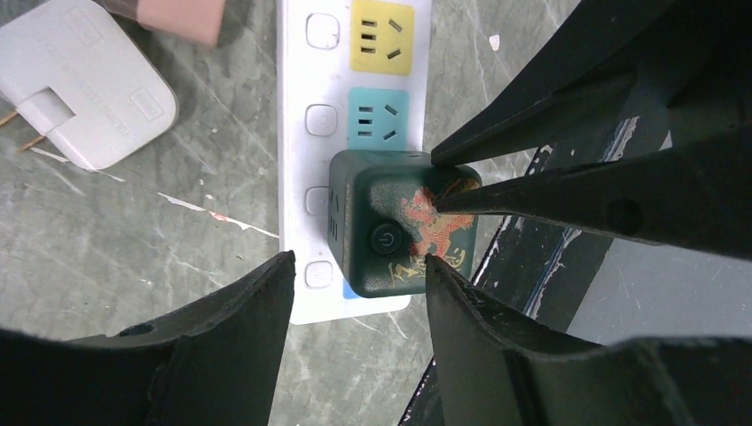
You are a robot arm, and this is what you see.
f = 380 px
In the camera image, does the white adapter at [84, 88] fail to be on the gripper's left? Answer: No
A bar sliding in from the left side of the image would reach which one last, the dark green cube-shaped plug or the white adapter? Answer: The dark green cube-shaped plug
